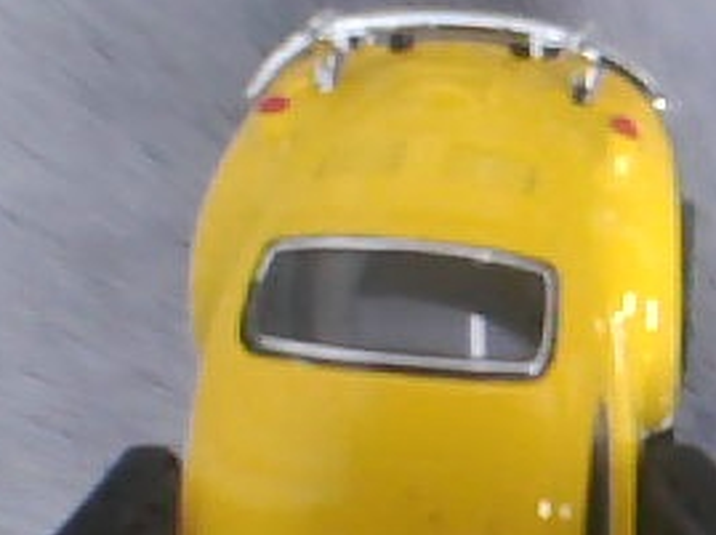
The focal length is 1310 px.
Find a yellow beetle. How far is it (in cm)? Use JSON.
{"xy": [440, 288], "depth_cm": 10.2}
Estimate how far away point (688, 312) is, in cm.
20.3
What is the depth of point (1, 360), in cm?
23.4
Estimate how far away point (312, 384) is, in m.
0.102
